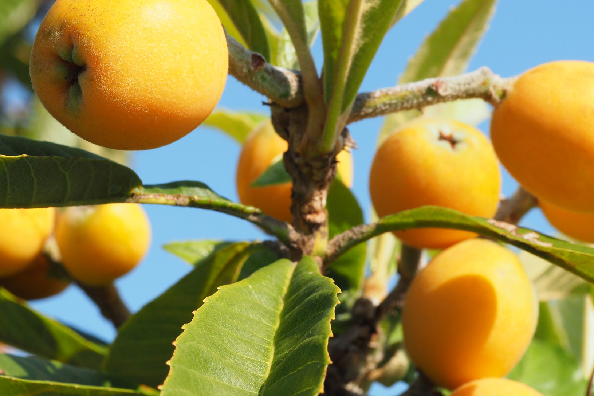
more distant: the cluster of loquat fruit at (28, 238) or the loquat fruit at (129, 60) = The cluster of loquat fruit.
